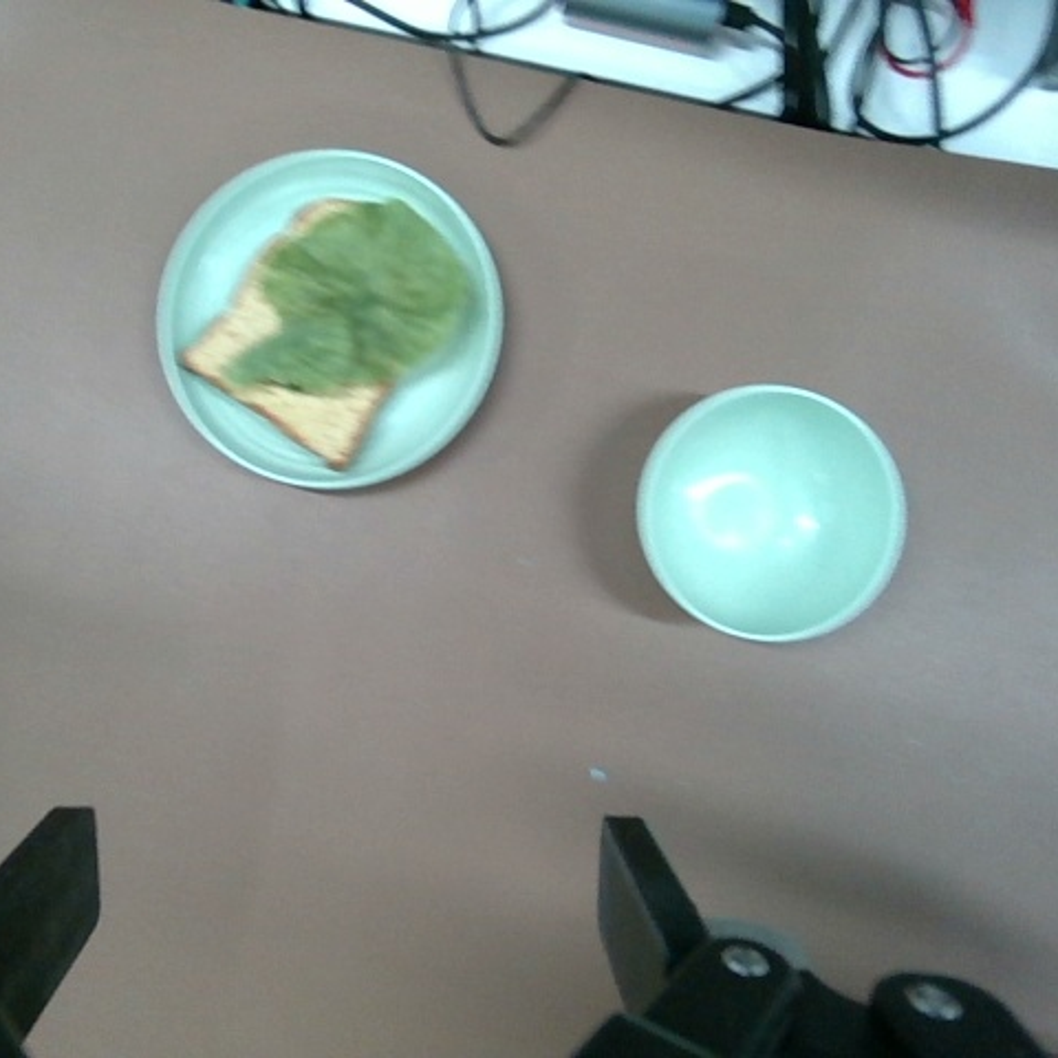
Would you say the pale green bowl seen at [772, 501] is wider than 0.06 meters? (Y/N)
Y
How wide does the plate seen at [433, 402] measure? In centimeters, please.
20
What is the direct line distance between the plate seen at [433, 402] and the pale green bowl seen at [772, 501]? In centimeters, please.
21
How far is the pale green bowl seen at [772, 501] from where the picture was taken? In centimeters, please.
49
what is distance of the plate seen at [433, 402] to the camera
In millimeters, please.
512
